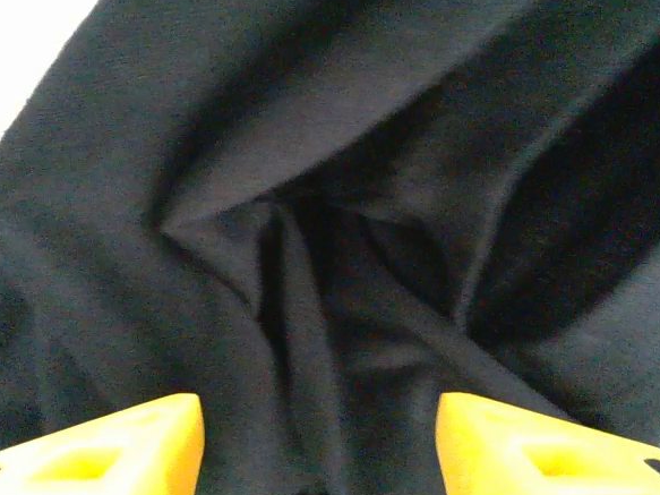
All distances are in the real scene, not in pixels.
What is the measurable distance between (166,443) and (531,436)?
0.060m

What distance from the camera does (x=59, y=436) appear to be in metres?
0.070

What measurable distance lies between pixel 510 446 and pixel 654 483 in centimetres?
1.8

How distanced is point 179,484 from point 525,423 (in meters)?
0.062

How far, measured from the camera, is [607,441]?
0.230 ft

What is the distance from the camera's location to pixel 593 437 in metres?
0.071

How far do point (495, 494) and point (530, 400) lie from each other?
7.1cm

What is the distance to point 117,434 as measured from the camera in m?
0.071

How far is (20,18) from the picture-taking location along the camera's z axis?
228mm

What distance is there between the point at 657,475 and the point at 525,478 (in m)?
0.018

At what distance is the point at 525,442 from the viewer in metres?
0.071

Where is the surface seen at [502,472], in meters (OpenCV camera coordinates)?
(0.025, 0.032, 0.064)

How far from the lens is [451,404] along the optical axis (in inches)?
3.38

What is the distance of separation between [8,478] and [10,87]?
22.4 cm

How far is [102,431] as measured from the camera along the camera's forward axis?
0.237ft

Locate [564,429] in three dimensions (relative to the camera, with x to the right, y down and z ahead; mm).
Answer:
(38, 30, 73)

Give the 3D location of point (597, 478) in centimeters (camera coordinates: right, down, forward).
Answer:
(3.6, 3.1, 6.0)

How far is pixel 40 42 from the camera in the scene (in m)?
0.229
